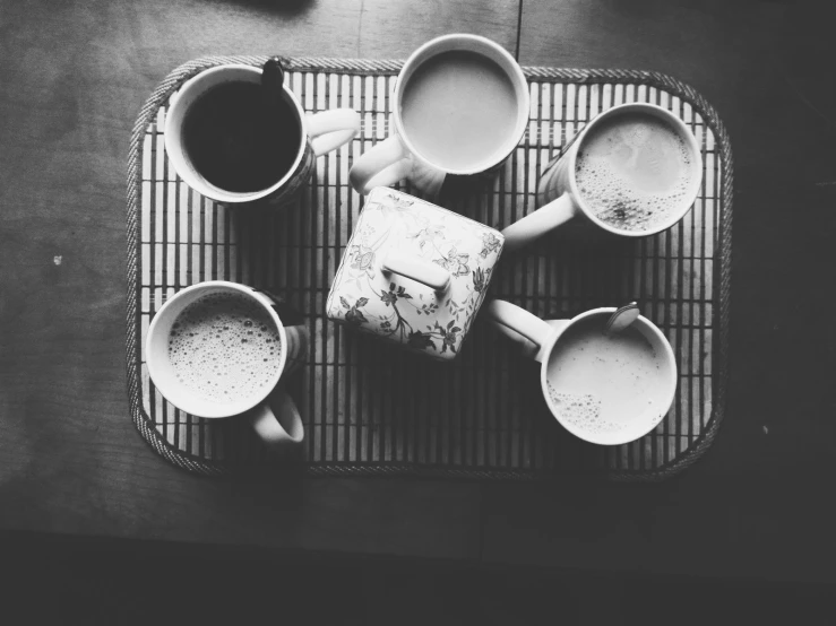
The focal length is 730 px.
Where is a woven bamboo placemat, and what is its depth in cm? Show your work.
Pixel: (489, 373)
Endpoints: (131, 287), (729, 301)
Span in the image = √((729 - 131)² + (301 - 287)²) = 598 px
True span ≈ 42.3 cm
Depth = focal length · true span / span in the image = 730 · 42.3 / 598 = 51.6 cm
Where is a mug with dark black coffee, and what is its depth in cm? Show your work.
Pixel: (247, 137)
Endpoints: (165, 128), (351, 139)
Span in the image = √((351 - 165)² + (139 - 128)²) = 186 px
True span ≈ 11.6 cm
Depth = focal length · true span / span in the image = 730 · 11.6 / 186 = 45.5 cm
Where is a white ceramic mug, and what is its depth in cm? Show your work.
Pixel: (570, 196)
Endpoints: (502, 232), (695, 141)
Span in the image = √((695 - 502)² + (232 - 141)²) = 213 px
True span ≈ 13.1 cm
Depth = focal length · true span / span in the image = 730 · 13.1 / 213 = 44.9 cm
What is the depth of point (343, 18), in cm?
52.0
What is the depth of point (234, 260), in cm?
51.5
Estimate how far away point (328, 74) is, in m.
0.516
